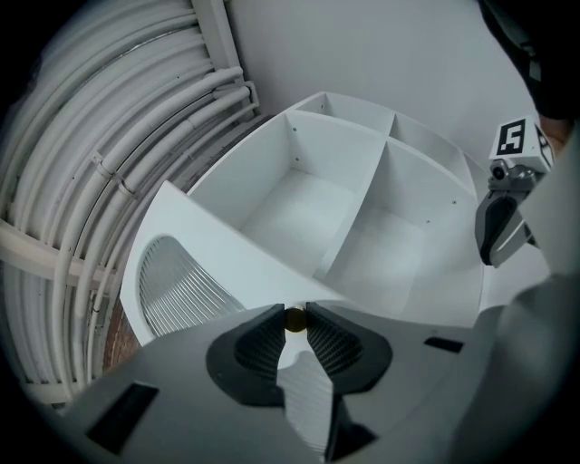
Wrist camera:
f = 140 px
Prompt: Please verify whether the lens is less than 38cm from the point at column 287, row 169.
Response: No

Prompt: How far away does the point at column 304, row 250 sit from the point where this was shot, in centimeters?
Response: 42.5cm

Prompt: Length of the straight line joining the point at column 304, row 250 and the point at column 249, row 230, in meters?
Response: 0.201m

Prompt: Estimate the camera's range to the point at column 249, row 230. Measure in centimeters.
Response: 46.3cm

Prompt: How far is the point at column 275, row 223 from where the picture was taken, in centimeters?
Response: 46.8cm

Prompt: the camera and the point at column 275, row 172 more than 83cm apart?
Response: No

